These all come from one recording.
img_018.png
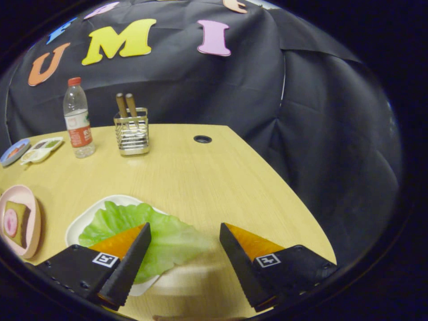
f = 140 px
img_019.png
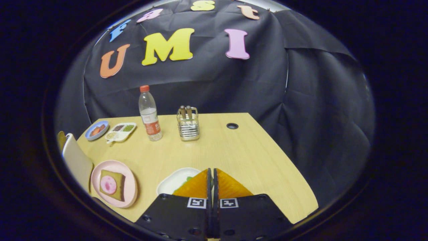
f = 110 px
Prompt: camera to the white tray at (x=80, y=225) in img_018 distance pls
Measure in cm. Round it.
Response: 11 centimeters.

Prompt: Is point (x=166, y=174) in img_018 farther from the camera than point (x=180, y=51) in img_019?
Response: No.

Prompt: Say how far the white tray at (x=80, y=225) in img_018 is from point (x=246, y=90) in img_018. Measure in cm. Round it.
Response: 84 centimeters.

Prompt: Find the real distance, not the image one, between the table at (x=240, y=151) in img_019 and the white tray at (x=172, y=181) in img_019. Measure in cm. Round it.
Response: 25 centimeters.

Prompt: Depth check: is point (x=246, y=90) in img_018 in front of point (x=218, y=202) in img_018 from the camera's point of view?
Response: No.

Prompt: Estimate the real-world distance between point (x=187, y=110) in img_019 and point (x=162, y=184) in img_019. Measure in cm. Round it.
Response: 25 centimeters.

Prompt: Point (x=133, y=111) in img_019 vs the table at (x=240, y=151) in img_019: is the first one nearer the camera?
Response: No.

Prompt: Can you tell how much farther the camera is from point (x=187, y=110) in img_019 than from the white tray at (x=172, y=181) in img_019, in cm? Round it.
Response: 8 centimeters.

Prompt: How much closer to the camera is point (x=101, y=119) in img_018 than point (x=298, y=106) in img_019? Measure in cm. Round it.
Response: 11 centimeters.

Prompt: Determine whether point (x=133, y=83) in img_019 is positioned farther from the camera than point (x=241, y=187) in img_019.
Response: Yes.

